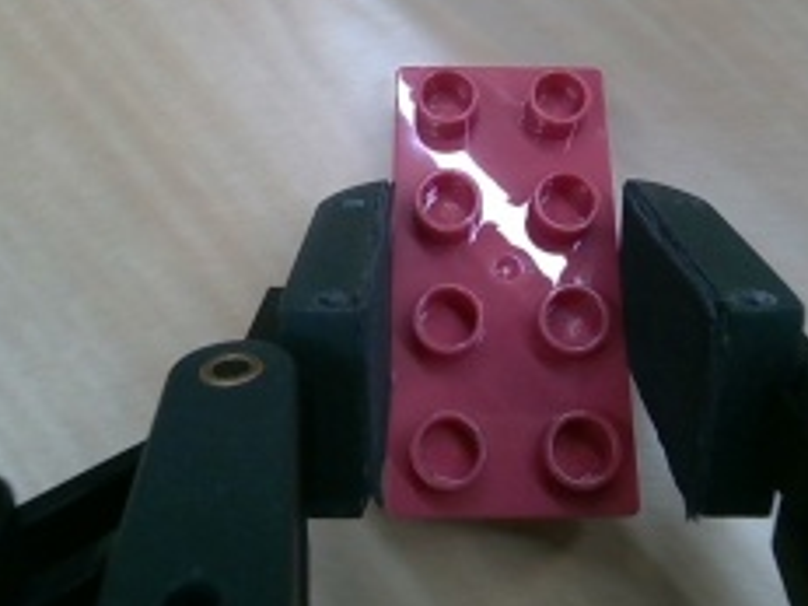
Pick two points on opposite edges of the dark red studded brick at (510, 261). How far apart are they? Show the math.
True size ≈ 5.8 cm
Edges: (510, 68), (510, 516)
Apparent size = 516 - 68 = 448 px
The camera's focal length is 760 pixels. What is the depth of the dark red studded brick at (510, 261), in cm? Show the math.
Depth = focal length * true size / apparent size = 760 * 5.8 / 448 = 9.8 cm
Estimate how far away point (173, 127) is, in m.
0.127
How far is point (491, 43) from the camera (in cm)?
13.3
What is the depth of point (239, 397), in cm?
6.3
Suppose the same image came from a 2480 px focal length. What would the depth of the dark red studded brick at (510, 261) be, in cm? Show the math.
Depth = focal length * true size / apparent size = 2480 * 5.8 / 448 = 32.1 cm
